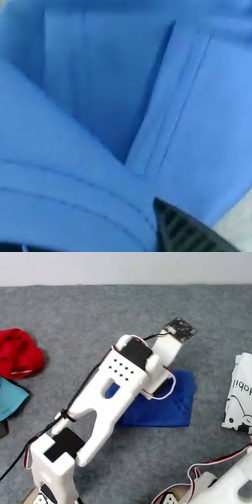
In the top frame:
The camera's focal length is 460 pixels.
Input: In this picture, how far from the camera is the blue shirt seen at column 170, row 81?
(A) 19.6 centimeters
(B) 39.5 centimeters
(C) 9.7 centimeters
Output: A
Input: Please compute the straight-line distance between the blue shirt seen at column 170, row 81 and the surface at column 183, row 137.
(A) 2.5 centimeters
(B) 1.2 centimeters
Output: A
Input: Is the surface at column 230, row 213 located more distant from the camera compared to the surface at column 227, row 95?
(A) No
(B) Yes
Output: B
